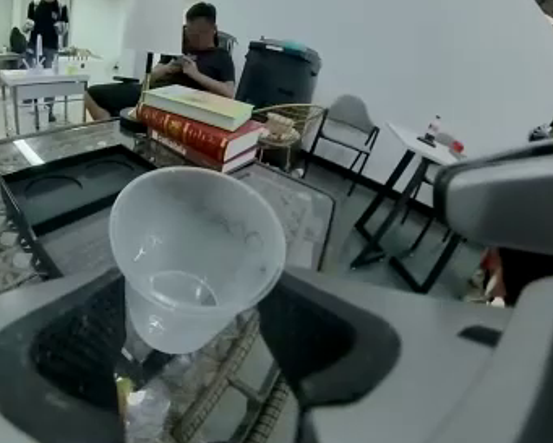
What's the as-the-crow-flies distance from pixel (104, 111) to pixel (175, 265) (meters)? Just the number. 1.321
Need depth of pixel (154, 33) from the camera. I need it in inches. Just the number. 15.3
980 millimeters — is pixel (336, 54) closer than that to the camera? No
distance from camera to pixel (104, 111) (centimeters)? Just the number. 96.8
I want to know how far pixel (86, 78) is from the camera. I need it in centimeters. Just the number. 138.4
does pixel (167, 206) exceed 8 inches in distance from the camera No
